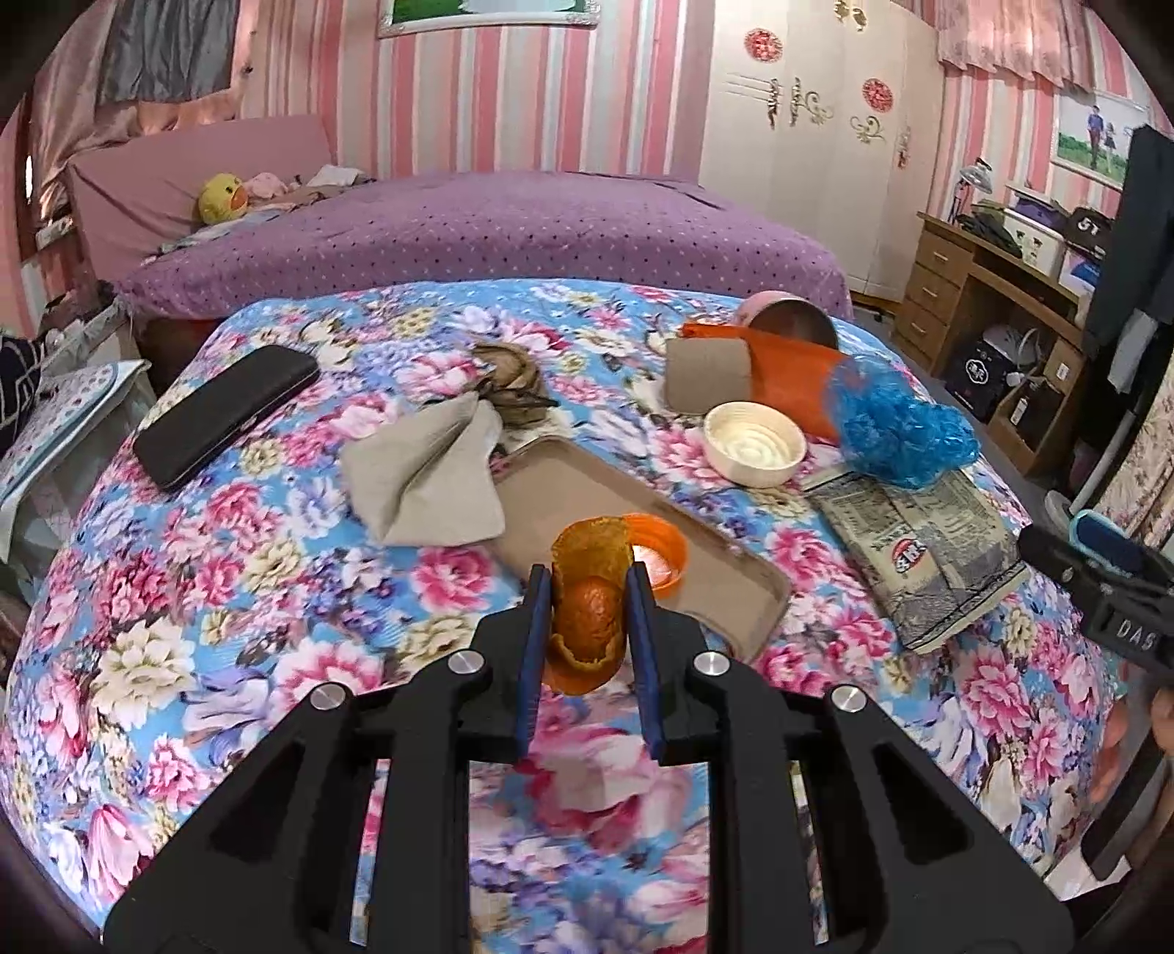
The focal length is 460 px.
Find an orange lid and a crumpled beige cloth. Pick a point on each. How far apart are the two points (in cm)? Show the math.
Orange lid: at (660, 551), depth ≈ 18.8 cm
Crumpled beige cloth: at (425, 476), depth ≈ 20.1 cm
Difference across the image ≈ 11.0 cm
Depth difference = 20.1 - 18.8 = 1.3 cm
Total distance = √(difference across the image² + depth difference²) = √(11.0² + 1.3²) = 11.1 cm
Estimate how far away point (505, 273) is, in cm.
89.1
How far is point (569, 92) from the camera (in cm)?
201.4
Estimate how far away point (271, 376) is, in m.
0.266
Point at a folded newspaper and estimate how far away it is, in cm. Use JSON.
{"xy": [924, 542], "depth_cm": 17.5}
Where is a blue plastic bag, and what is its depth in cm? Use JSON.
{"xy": [903, 434], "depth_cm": 19.1}
